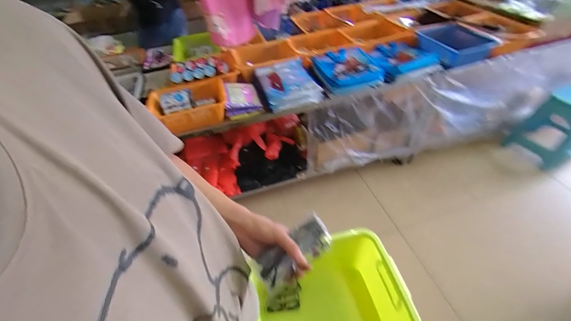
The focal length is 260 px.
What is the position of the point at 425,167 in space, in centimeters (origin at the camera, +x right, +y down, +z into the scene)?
(110.0, 5.5, 202.4)

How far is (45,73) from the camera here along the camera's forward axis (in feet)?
0.70

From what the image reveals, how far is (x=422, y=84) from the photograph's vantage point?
5.142ft

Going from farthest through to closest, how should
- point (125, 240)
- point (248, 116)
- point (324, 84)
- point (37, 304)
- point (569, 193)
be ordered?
point (569, 193)
point (324, 84)
point (248, 116)
point (125, 240)
point (37, 304)

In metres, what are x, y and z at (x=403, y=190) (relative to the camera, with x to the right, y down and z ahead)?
(0.853, 0.221, 1.869)

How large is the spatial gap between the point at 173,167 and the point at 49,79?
0.15m

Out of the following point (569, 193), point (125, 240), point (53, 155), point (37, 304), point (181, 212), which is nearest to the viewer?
point (37, 304)

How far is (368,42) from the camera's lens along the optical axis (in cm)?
187.7

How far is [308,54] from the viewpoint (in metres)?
1.63

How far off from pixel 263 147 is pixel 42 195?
61.32 inches

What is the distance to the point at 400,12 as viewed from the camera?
211.9 centimetres

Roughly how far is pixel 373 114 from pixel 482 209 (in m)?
0.92

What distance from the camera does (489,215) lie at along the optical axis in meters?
1.62

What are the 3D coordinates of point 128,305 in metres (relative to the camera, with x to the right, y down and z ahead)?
(-0.145, 0.134, 0.235)

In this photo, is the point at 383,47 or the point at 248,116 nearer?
the point at 248,116

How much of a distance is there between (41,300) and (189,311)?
0.18 m

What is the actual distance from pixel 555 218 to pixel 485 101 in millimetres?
966

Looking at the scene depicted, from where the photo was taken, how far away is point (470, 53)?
1536mm

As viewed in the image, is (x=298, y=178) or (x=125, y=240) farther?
(x=298, y=178)

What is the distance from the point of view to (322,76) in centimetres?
142.8

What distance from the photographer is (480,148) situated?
2.06m

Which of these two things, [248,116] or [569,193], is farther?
[569,193]

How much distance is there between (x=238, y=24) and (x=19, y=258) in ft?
4.67
